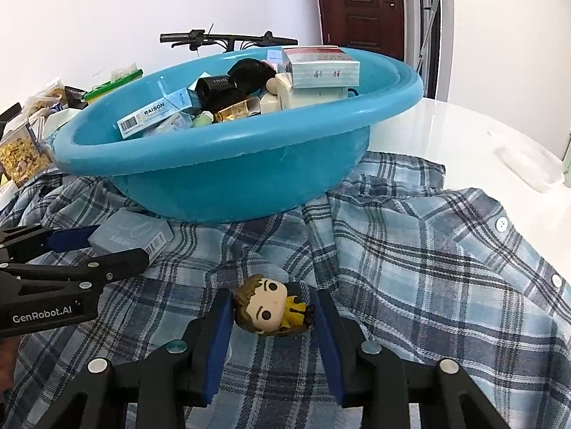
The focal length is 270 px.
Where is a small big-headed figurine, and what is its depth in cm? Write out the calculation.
Position in the image: (269, 304)
Edges: (262, 336), (282, 283)
Size in the image = sqrt((282 - 262)**2 + (336 - 283)**2) = 57 px
Real size ~ 2.5 cm
Distance = focal length * real size / size in the image = 270 * 2.5 / 57 = 11.8 cm
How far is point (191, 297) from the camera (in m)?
0.169
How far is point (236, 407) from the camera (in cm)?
11.4
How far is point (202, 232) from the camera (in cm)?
20.0
